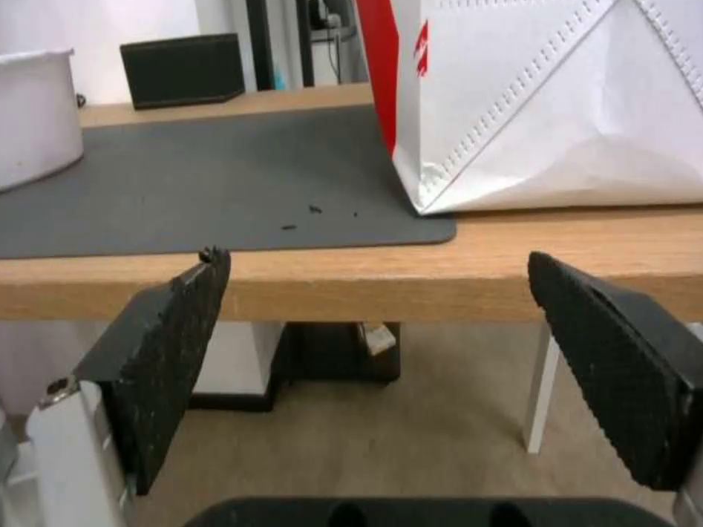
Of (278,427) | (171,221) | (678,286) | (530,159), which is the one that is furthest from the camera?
(278,427)

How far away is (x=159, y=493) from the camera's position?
3.455 feet

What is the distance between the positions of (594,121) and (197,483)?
118.5 centimetres

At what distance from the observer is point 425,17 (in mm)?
211

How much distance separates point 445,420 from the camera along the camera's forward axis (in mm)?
1153

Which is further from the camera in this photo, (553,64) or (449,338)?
(449,338)

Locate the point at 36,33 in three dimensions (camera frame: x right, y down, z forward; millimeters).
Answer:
(-754, -414, 853)

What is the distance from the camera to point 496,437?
110.2cm

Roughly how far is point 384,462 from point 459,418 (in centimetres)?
27.8

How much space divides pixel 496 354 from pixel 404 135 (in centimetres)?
126.1

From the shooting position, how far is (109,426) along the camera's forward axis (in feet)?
0.25

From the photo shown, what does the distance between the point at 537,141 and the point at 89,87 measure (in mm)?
1053

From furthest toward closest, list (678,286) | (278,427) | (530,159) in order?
(278,427), (530,159), (678,286)

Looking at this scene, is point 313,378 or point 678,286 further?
point 313,378

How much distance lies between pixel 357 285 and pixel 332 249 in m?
0.03

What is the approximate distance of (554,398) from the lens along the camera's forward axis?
1198mm

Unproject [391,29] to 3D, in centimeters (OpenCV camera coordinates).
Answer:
(2.7, -11.7, 23.8)

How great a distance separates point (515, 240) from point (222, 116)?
1.798 feet

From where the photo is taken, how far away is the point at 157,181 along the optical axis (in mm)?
382

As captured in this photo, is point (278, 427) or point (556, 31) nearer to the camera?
point (556, 31)

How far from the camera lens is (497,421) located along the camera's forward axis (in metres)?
1.14

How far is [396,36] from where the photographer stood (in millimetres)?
234

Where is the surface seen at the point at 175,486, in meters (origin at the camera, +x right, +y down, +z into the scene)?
(-0.524, 0.499, 1.066)
